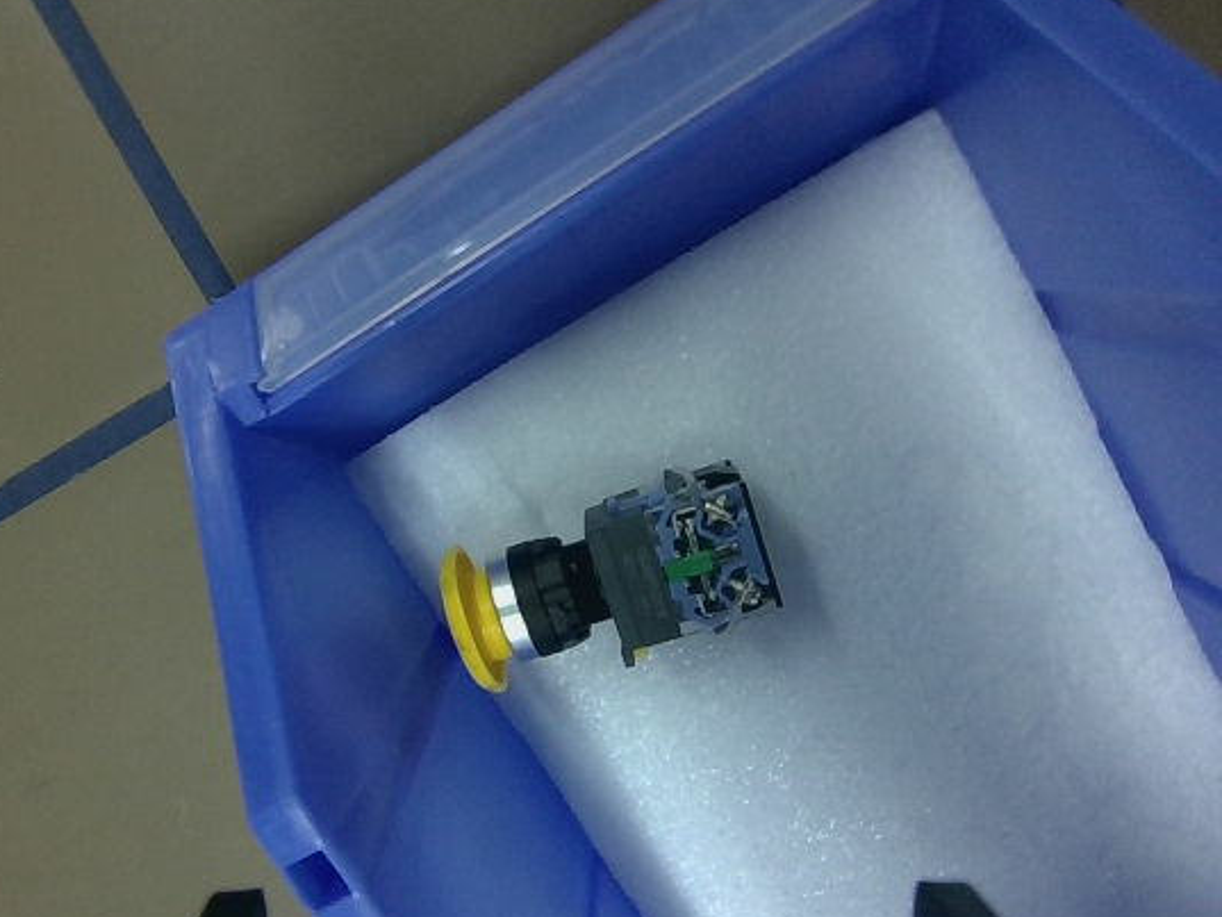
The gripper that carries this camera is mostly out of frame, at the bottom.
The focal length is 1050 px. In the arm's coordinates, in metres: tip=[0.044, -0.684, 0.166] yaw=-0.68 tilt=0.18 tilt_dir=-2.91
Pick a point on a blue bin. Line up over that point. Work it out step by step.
Blue bin: pixel (410, 815)
Where the gripper would land: (600, 625)
Offset right in the image ≈ -0.039 m
Offset up in the image ≈ -0.017 m
Image right, in the arm's axes = (cos(yaw), sin(yaw)) = (cos(-0.68), sin(-0.68)) = (0.778, -0.629)
Image up, in the arm's axes = (-sin(yaw), cos(yaw)) = (0.629, 0.778)
Move = offset right × image right + offset up × image up = -0.039 × (0.778, -0.629) + (-0.017) × (0.629, 0.778) = (-0.041, 0.011) m
Goal = tip + move = (0.044, -0.684) + (-0.041, 0.011) = (0.003, -0.673) m
Length of the move = √((-0.041)² + 0.011²) = 0.042 m
Lined up before moving (within 0.02 m)? 0.042 ≥ 0.02, so no
